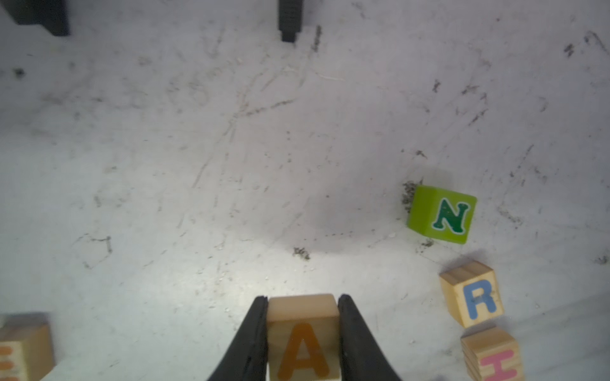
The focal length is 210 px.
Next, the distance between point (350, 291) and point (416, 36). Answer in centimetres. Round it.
They're about 17 centimetres apart.
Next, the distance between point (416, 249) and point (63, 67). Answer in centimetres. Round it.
They're about 26 centimetres apart.
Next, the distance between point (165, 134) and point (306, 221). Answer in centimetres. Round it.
They're about 11 centimetres apart.
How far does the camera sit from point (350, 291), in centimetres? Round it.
It's 15 centimetres away.
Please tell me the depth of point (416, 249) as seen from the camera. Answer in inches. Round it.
6 inches, roughly.
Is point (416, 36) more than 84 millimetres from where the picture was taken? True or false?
True
